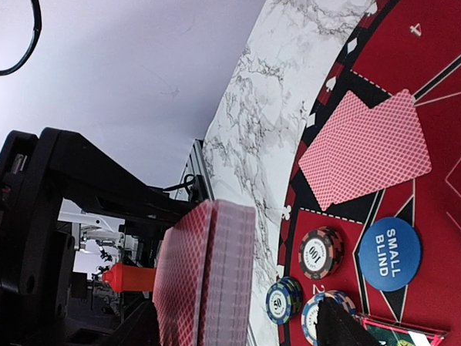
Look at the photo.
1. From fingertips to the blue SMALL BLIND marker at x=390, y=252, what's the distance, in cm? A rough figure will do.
11 centimetres
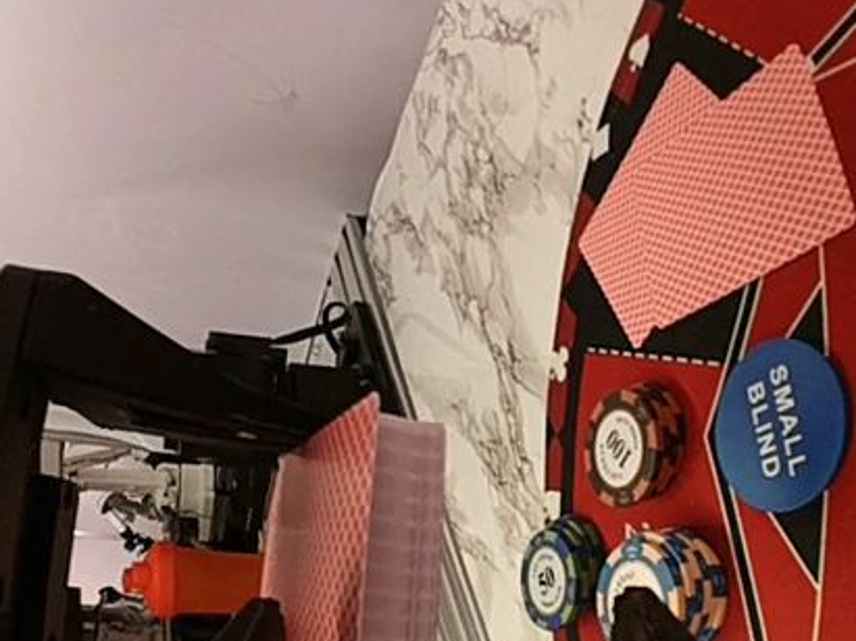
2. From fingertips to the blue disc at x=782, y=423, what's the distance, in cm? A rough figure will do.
13 centimetres
